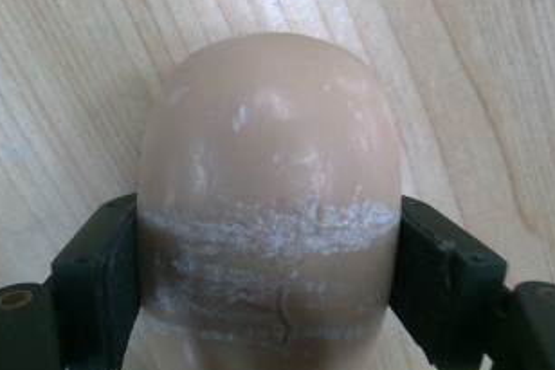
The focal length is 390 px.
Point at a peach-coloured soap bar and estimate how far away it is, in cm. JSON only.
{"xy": [267, 228], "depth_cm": 6.9}
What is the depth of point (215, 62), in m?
0.07
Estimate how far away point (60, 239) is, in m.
0.10
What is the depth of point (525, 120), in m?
0.10
